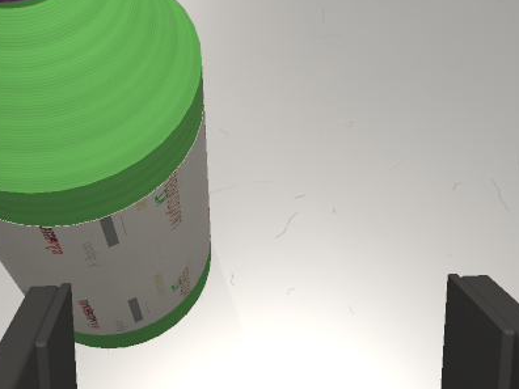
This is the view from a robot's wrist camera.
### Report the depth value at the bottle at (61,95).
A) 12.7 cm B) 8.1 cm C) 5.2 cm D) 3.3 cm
A

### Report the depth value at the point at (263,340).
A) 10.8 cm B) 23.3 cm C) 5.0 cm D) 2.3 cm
B

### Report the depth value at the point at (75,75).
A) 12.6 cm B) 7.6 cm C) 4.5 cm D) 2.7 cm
A

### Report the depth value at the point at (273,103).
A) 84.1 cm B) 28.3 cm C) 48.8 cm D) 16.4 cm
B

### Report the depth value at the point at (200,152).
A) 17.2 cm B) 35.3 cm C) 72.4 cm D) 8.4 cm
A

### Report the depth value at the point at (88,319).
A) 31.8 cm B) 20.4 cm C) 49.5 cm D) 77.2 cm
B

